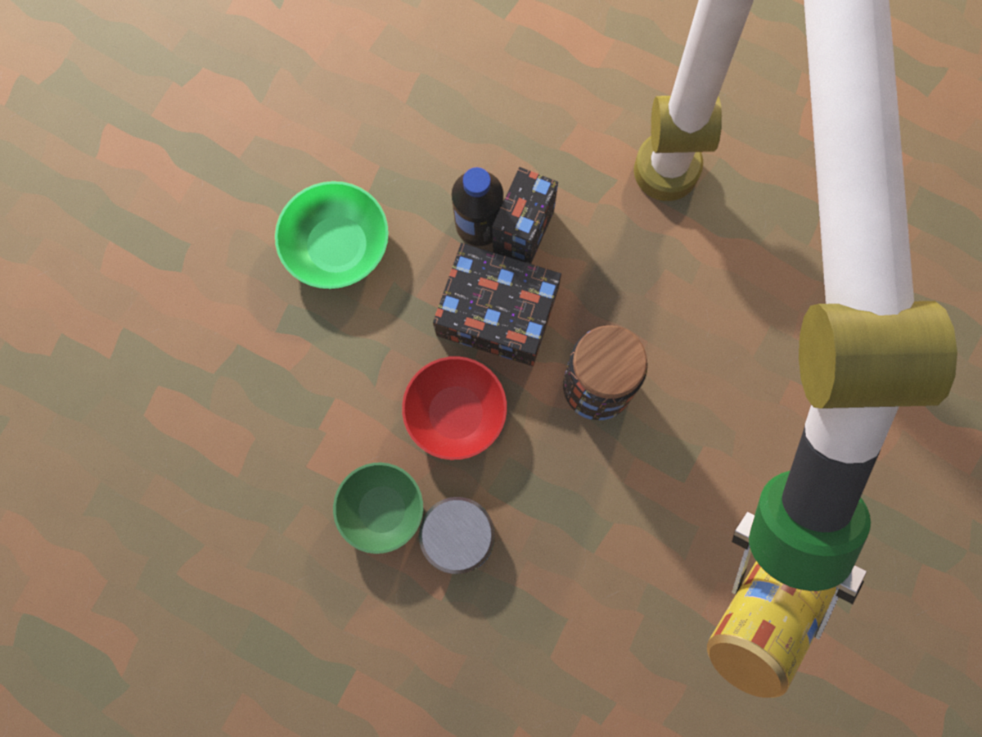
1. What's the z-distance of the can @ (457, 535) from the camera? Use cm. Round it. Just the number.
102
2. 40 centimeters — is the surface at (486, 185) closer than that to the camera? (yes/no)
no
3. Could you estimate how far the jar @ (605, 372) is from the camera? Use cm. Round it. Just the number.
95
4. Looking at this photo, what's the depth of the bowl @ (377, 508)? Use cm. Round it. Just the number.
106
5. what depth is the surface at (110, 168) at
Use cm. Round it. Just the number.
116
